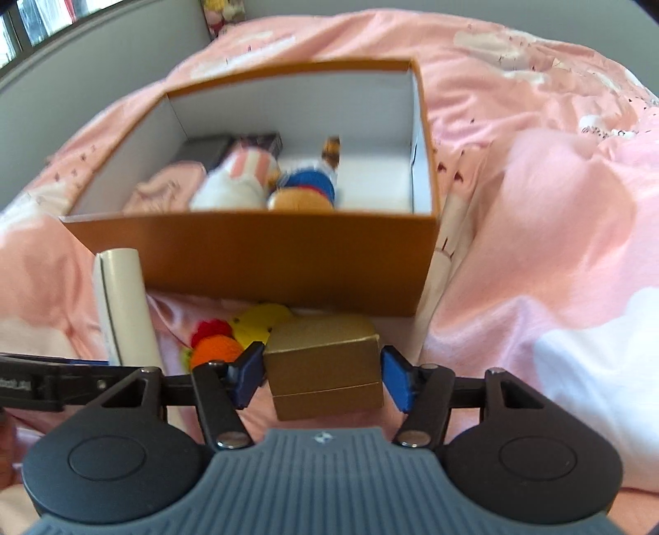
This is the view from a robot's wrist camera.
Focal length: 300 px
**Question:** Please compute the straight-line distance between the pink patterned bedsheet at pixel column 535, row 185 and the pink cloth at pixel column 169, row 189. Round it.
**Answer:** About 30 cm.

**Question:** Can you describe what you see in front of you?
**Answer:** My gripper is around a small gold box on pink patterned bedding, with a colorful toy and a pale cylindrical object nearby and an open orange-brown box holding several soft items behind it.

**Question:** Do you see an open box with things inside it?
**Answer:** Yes, there is an open orange-brown box with several items in it.

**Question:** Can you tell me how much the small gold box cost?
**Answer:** I can't tell its price from the photo.

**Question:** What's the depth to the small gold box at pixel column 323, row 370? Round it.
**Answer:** About 13 cm.

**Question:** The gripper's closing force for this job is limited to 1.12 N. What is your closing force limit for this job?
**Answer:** My closing force limit is 1.12 N.

